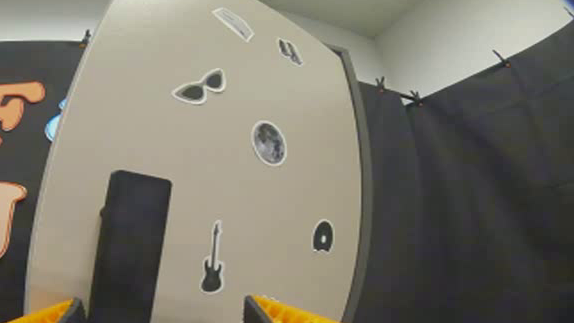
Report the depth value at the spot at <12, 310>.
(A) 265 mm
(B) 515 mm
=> (B)
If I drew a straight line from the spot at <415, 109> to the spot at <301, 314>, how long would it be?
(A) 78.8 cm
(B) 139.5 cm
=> (B)
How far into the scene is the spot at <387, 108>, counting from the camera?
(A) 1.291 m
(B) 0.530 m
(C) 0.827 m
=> (A)
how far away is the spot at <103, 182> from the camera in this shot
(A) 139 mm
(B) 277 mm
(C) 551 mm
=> (A)
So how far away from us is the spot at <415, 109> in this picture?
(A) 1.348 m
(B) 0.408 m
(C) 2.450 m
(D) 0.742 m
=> (A)
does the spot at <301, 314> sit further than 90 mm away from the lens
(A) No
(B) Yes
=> (B)
